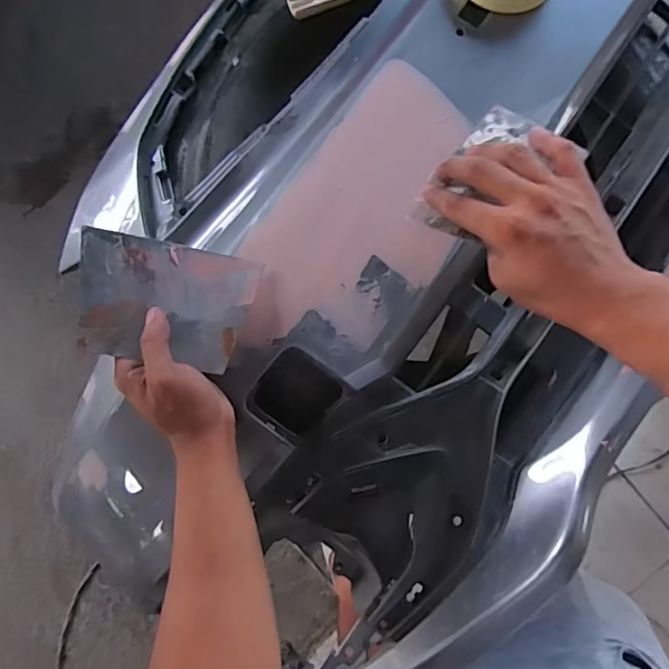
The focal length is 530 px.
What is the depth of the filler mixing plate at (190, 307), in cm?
43.1
